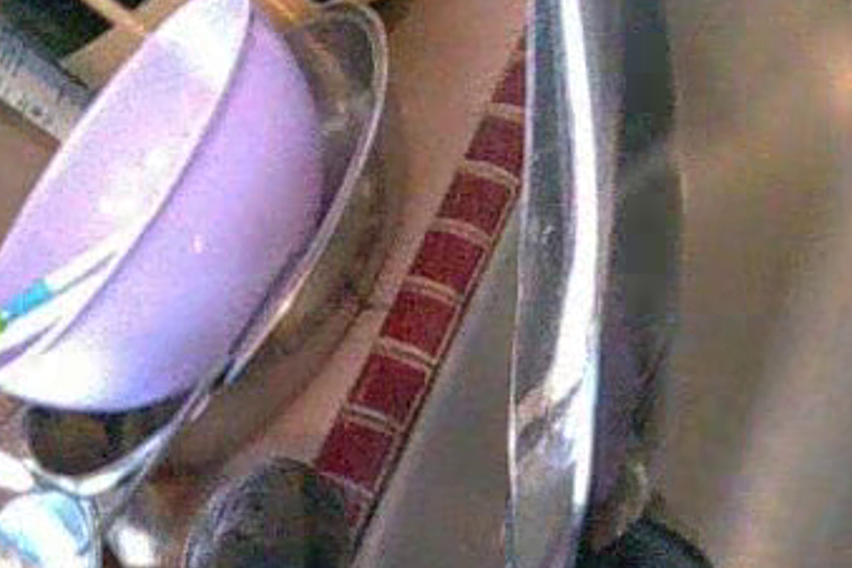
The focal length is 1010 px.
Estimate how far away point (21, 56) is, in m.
0.465
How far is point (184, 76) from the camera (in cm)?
33.2
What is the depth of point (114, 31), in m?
0.406
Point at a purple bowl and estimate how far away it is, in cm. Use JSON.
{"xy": [189, 164], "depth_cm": 25.1}
